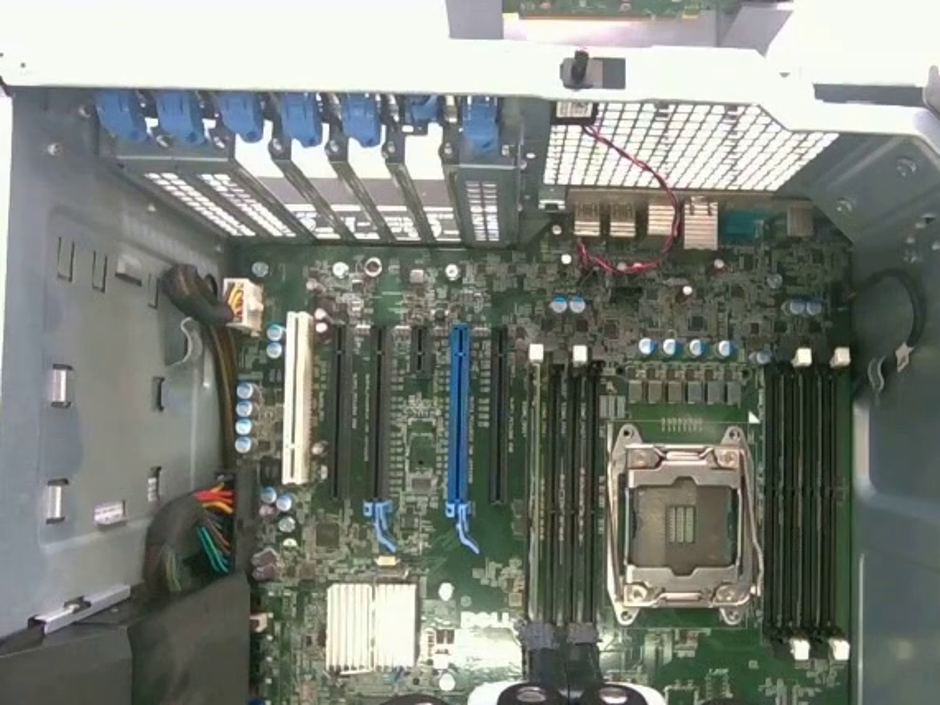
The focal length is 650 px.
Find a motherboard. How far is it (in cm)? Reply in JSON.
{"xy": [502, 443], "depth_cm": 33.6}
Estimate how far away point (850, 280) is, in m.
0.345
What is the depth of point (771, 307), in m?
0.344
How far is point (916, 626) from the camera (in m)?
0.288
